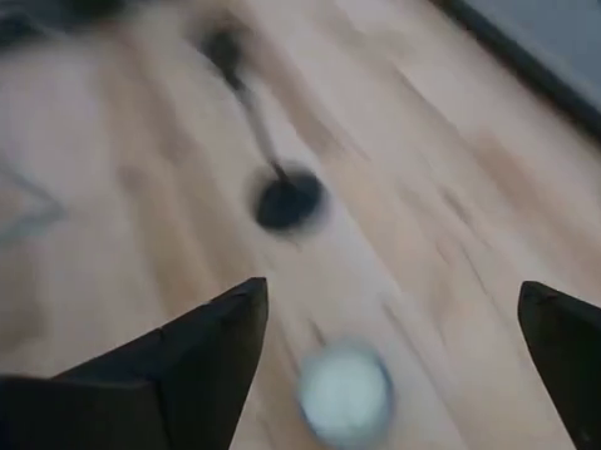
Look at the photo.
1. Horizontal alignment with the lone black holder located at <269, 149> requires moving which way, left or right?
left
2. How close are the fingertips to the bowl located at <346, 391>, distance-wise?
6.4 inches
3. How far ahead of your fingertips is the lone black holder located at <269, 149>, counting only the way the gripper faces?
11.6 inches
